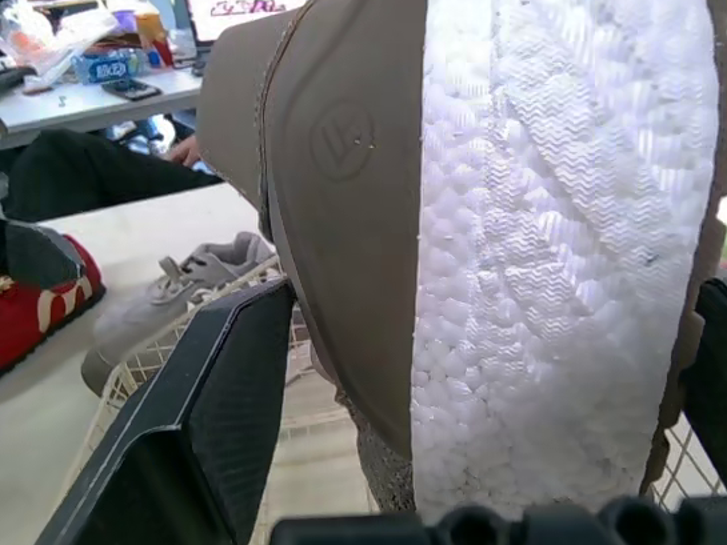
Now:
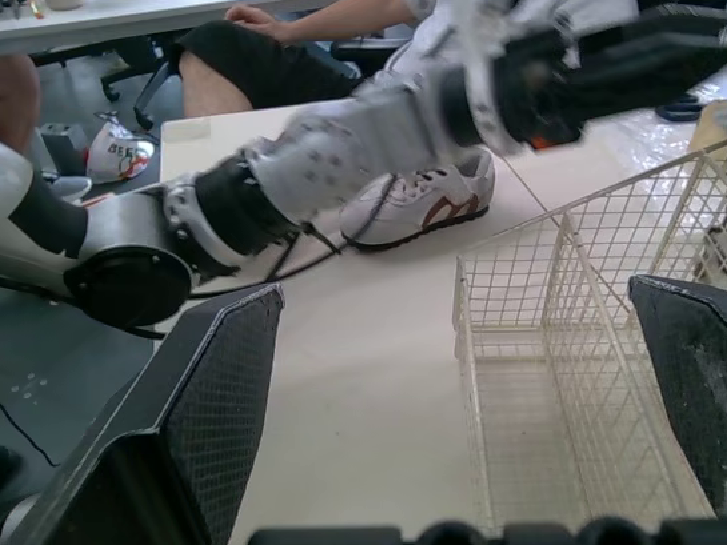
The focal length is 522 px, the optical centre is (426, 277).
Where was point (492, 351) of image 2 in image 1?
hidden
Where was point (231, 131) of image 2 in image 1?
hidden
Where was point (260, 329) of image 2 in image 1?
on the gripper
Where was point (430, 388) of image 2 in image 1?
hidden
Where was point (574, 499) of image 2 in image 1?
out of view
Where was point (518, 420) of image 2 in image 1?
out of view
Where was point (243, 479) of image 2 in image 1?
on the gripper
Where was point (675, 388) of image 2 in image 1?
on the gripper
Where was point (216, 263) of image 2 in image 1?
out of view
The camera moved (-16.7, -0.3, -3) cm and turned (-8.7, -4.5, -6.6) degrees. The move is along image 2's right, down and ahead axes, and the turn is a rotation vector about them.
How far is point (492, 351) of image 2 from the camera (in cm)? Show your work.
Same point in image 1: hidden, so can't triangulate
Depth by eye ≈ 41.3 cm
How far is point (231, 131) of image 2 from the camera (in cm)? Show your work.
Same point in image 1: hidden, so can't triangulate
Depth by eye ≈ 65.7 cm
